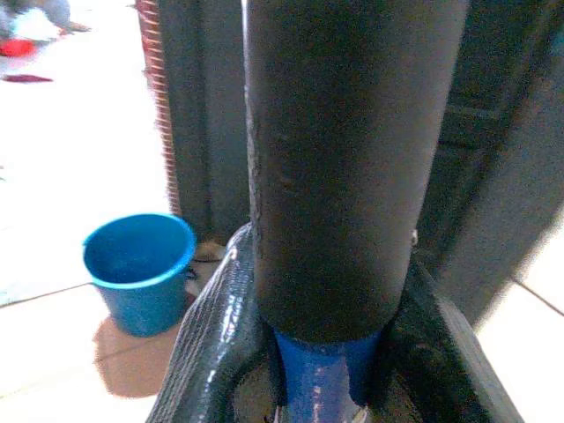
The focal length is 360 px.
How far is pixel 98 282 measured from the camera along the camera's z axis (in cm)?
80.3

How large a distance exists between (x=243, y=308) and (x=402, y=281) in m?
0.028

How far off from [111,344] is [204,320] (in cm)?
101.7

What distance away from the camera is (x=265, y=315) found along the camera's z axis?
0.062 meters

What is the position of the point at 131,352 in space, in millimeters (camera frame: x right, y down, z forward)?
(-378, 365, 913)

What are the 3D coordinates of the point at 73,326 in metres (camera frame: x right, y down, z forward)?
(-0.549, 0.314, 0.955)

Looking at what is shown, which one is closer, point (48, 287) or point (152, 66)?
point (152, 66)

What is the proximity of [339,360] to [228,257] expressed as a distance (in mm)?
28

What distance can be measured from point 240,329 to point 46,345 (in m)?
1.086

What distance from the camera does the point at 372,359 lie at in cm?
6.5

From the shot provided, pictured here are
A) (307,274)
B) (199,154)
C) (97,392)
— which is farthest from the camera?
(199,154)

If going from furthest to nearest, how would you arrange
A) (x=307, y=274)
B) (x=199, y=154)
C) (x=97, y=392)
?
(x=199, y=154)
(x=97, y=392)
(x=307, y=274)

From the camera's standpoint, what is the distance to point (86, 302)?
101.5 centimetres

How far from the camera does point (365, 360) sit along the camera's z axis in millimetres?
63

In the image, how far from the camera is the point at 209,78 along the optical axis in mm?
877

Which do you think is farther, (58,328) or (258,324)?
(58,328)

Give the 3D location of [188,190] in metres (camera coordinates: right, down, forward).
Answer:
(-0.274, -0.053, 1.070)

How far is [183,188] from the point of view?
1.059 meters

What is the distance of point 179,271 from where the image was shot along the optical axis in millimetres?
833

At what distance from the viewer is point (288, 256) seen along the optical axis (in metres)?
0.055

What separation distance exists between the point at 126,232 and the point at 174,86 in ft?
1.321
